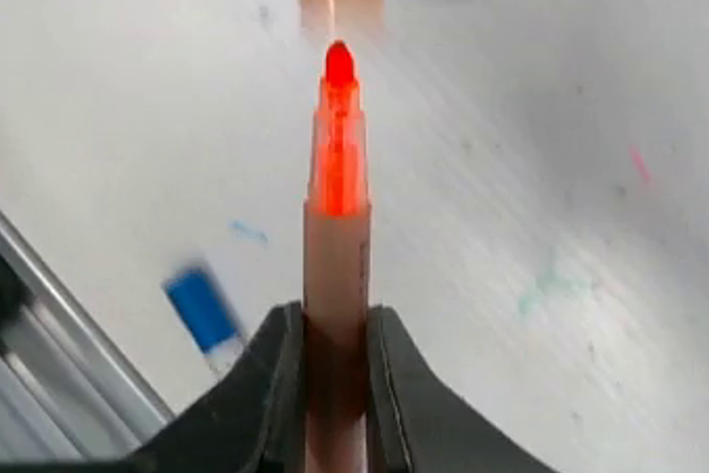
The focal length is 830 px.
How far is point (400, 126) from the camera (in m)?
0.28
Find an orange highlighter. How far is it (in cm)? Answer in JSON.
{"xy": [337, 212], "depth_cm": 13.0}
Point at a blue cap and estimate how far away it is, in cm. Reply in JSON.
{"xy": [193, 296], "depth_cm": 31.1}
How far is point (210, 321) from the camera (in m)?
0.31
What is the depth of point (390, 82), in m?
0.28
